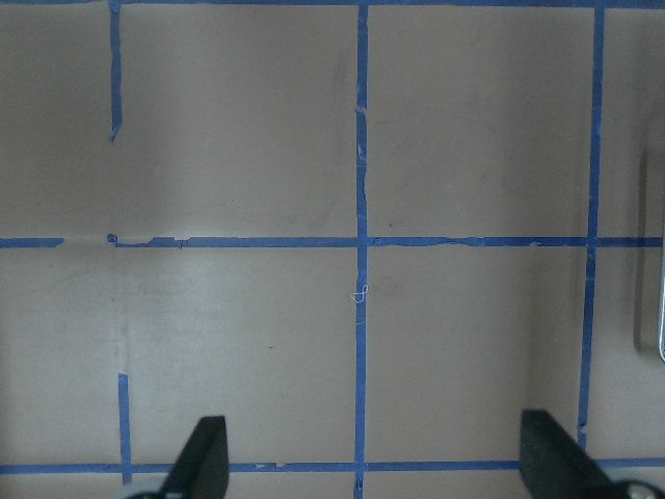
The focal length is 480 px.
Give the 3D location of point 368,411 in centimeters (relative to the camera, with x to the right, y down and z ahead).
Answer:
(3.5, 17.0, 50.9)

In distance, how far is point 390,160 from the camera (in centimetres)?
48.9

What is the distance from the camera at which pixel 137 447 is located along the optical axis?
1.664 feet

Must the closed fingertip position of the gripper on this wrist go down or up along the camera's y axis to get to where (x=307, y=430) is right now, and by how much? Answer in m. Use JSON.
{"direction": "down", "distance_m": 0.133}

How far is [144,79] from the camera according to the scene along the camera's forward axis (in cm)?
47.7

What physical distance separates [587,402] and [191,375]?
41.9 cm

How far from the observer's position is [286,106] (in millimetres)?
482

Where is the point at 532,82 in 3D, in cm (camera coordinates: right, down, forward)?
(19.9, -16.8, 48.5)

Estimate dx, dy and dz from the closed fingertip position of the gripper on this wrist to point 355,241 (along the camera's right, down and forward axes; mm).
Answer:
(10, -66, 334)

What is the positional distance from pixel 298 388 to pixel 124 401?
18.2 cm

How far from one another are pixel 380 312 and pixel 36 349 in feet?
1.17

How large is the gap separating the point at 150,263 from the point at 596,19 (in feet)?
1.68

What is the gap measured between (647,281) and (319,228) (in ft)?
1.14

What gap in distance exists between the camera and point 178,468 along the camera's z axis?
116 millimetres

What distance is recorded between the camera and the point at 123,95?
478mm

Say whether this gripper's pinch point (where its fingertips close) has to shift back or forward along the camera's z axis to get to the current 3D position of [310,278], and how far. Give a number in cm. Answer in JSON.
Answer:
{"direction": "forward", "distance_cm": 33.7}

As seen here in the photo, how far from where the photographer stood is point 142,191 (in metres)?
0.49

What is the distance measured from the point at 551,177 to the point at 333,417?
0.34 m

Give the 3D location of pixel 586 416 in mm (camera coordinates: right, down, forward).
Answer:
(269, 178, 514)

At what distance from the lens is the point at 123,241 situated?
0.49 m

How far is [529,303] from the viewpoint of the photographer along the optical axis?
503 mm

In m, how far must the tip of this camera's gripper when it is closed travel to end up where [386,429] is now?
0.38
